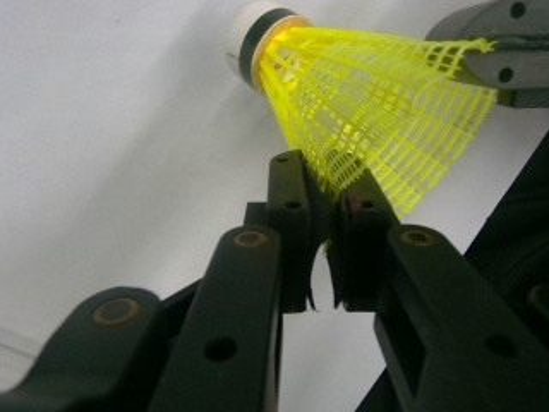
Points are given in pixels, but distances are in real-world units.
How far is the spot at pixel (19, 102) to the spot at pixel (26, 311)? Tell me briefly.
Roughly 8.0 centimeters.

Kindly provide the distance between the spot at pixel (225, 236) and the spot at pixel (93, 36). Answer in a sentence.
That's roughly 10.7 centimeters.

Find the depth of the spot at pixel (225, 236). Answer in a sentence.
That's 8.0 centimeters.

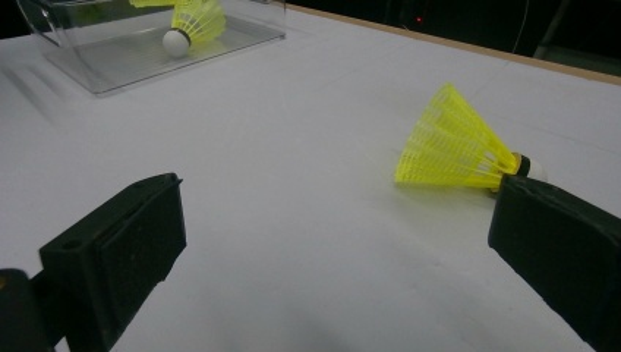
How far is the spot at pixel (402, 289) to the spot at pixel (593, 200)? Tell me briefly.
Roughly 14.7 centimeters.

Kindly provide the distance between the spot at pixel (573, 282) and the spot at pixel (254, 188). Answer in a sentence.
That's roughly 16.0 centimeters.

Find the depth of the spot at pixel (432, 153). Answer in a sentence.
That's 17.0 centimeters.

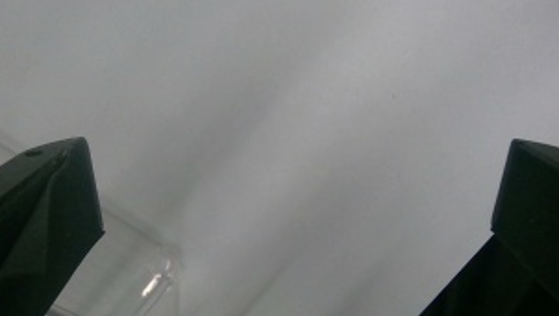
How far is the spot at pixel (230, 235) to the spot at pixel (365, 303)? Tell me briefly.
Roughly 8.5 centimeters.

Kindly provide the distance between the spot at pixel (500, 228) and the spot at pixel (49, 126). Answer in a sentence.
That's roughly 15.9 centimeters.

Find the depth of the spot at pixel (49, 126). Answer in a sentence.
That's 15.8 centimeters.

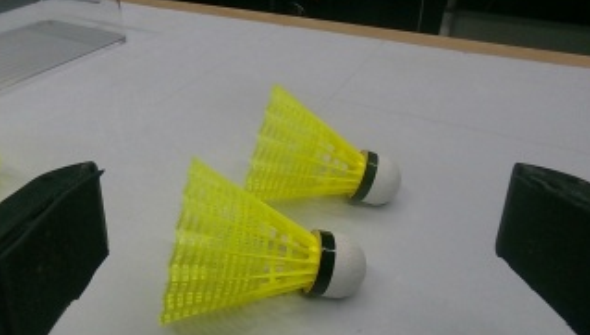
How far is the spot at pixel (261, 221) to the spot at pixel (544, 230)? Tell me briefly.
Roughly 9.5 centimeters.

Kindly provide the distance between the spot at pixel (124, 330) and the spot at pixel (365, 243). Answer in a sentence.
That's roughly 11.4 centimeters.

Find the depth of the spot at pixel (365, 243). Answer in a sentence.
That's 19.8 centimeters.

